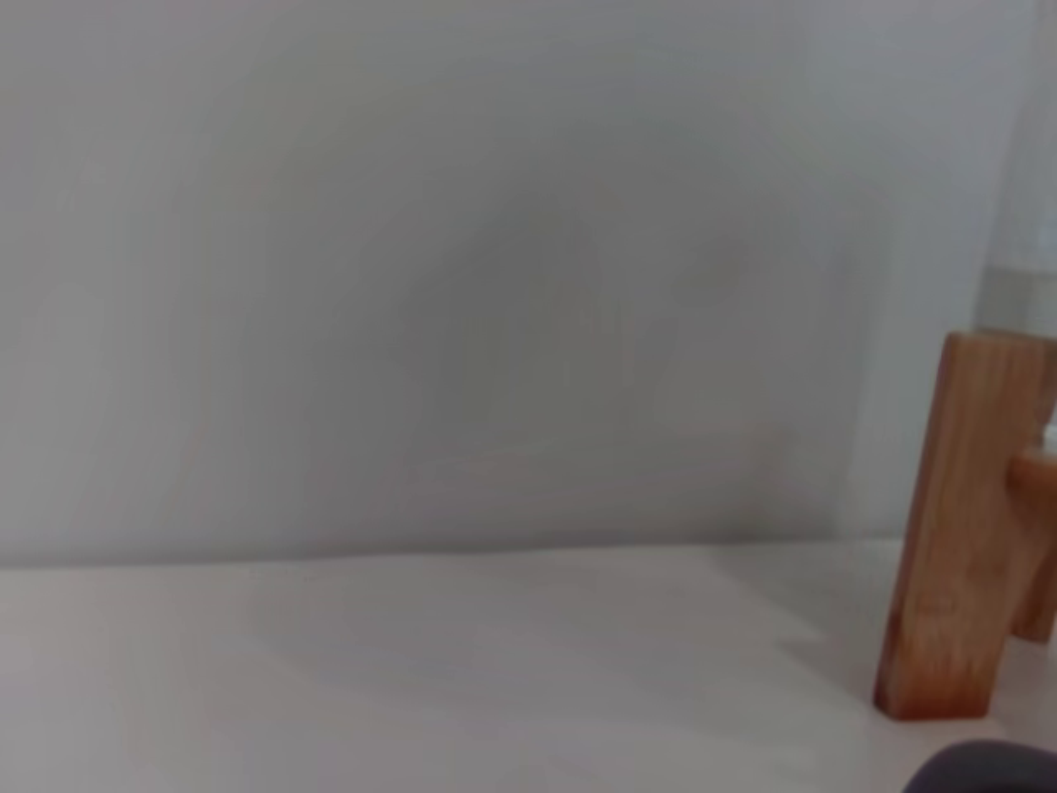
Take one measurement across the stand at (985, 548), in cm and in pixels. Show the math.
Actual size ≈ 14.0 cm
Edges: (952, 718), (1028, 336)
Apparent size = sqrt((1028 - 952)^2 + (718 - 336)^2) = 389 px
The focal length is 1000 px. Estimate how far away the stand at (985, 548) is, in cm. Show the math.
Distance = focal length * actual size / apparent size = 1000 * 14.0 / 389 = 36.0 cm
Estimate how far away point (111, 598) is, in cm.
38.8
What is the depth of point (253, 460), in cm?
44.7
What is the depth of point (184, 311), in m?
0.423
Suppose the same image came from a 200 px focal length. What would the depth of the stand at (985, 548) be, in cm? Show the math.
Distance = focal length * actual size / apparent size = 200 * 14.0 / 389 = 7.2 cm
